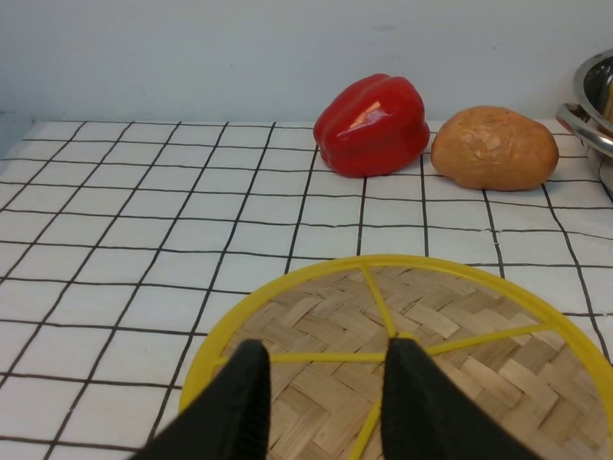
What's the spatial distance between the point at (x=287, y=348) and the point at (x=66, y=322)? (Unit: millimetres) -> Approximately 148 millimetres
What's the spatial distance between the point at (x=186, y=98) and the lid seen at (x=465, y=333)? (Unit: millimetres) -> Approximately 407 millimetres
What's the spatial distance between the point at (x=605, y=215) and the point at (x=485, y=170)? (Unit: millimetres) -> Approximately 94 millimetres
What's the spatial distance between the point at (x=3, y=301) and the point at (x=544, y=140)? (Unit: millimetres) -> Approximately 403 millimetres
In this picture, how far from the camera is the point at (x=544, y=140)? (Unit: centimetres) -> Approximately 44.2 centimetres
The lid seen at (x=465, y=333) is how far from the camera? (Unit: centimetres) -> Approximately 32.1 centimetres
